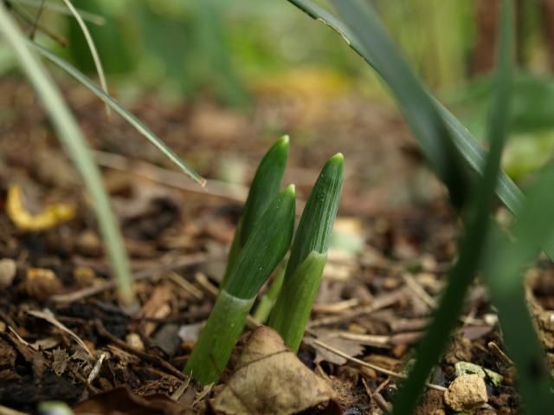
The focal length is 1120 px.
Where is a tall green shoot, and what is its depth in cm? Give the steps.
Position in the image: (309, 256)
Edge pixels: (285, 342), (338, 153)
Span in the image = sqrt((338 - 285)**2 + (342 - 153)**2) = 196 px
Real span ~ 5.2 cm
Depth = focal length * real span / span in the image = 1120 * 5.2 / 196 = 29.7 cm
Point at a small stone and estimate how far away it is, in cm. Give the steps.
Position in the image: (478, 371)
Edge pixels: (454, 365), (502, 379)
Span in the image = sqrt((502 - 454)**2 + (379 - 365)**2) = 50 px
Real span ~ 1.4 cm
Depth = focal length * real span / span in the image = 1120 * 1.4 / 50 = 31.4 cm
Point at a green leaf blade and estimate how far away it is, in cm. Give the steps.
Position in the image: (120, 112)
Edge pixels: (27, 41), (205, 183)
Span in the image = sqrt((205 - 27)**2 + (183 - 41)**2) = 228 px
Real span ~ 5.8 cm
Depth = focal length * real span / span in the image = 1120 * 5.8 / 228 = 28.5 cm
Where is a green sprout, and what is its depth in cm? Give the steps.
Position in the image: (243, 287)
Edge pixels: (196, 379), (293, 186)
Span in the image = sqrt((293 - 196)**2 + (379 - 186)**2) = 216 px
Real span ~ 5.6 cm
Depth = focal length * real span / span in the image = 1120 * 5.6 / 216 = 29.0 cm
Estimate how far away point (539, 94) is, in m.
0.531
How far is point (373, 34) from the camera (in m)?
0.236
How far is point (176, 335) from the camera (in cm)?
34.9
